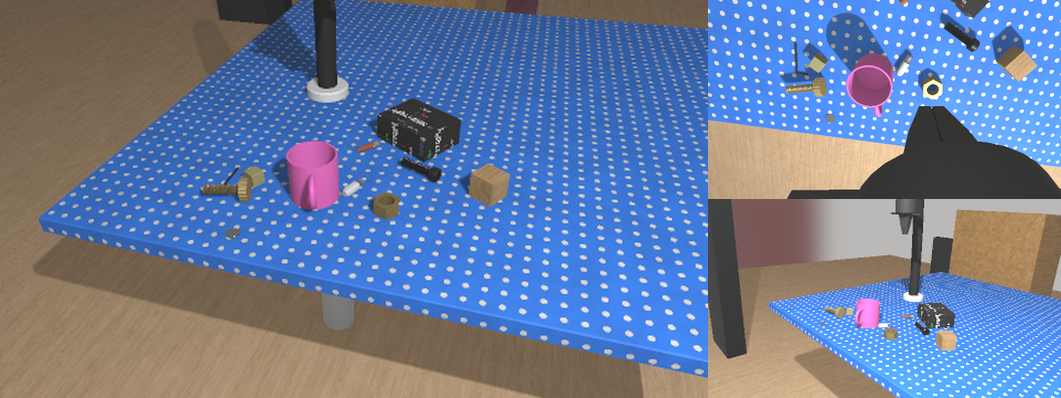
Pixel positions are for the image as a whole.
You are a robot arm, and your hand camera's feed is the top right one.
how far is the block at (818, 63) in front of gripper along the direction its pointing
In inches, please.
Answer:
10.9 inches
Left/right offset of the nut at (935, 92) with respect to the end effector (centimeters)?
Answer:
4.7 centimeters right
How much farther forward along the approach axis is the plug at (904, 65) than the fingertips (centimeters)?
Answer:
28.8 centimeters
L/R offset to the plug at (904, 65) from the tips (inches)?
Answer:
0.7 inches left
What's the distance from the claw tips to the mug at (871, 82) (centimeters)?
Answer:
32.7 centimeters
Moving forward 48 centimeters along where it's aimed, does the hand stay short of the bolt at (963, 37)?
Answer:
no
